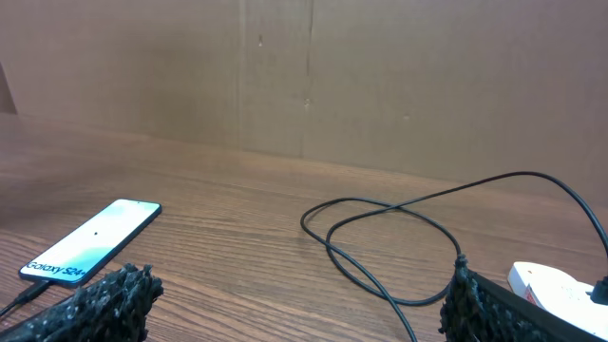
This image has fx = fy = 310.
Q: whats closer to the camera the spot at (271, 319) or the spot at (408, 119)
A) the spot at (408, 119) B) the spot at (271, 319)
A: B
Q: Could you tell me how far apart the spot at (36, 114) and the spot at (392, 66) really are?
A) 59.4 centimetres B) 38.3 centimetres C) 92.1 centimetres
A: C
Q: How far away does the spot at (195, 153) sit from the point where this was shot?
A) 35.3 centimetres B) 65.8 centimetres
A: B
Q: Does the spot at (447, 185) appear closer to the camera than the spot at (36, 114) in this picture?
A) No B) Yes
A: B
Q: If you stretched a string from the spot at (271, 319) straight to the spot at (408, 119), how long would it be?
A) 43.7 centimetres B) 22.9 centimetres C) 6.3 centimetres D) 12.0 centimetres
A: A
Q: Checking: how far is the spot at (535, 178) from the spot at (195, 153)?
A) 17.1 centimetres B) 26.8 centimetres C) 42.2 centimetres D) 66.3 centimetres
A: D
